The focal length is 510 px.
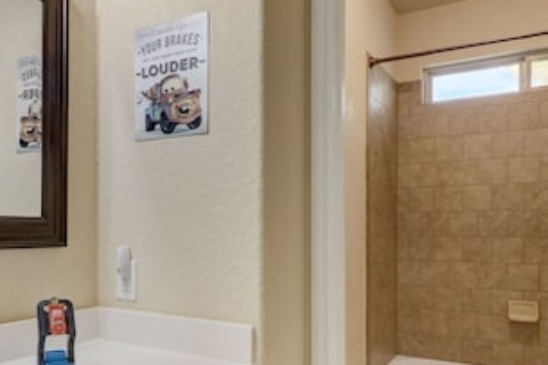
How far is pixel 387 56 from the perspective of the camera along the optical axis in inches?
138

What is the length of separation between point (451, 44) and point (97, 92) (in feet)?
8.72

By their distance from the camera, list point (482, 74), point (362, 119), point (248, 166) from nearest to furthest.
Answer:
point (248, 166) → point (362, 119) → point (482, 74)

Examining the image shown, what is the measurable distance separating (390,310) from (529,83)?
63.5 inches

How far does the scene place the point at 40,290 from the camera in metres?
1.34

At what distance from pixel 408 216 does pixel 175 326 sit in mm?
2549

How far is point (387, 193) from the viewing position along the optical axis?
348cm

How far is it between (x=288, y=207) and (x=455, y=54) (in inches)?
99.5

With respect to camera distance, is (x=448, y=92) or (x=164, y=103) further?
(x=448, y=92)

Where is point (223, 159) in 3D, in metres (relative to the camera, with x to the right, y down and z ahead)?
(-0.14, -0.06, 1.38)

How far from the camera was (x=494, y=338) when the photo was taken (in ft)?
11.0

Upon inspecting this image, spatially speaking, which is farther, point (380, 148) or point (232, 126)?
point (380, 148)

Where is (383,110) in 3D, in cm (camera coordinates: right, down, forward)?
(65, -43, 342)

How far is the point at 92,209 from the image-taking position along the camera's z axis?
5.07 ft

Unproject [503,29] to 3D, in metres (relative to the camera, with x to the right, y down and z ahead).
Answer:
(1.34, -0.89, 3.51)

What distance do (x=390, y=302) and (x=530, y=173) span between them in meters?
1.13

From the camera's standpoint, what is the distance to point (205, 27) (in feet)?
4.74

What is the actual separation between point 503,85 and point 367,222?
131 cm

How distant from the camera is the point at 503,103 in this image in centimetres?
352

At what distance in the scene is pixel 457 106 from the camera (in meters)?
3.60

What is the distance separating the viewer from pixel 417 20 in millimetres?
3712

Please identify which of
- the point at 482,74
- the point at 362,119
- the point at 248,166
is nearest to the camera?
the point at 248,166
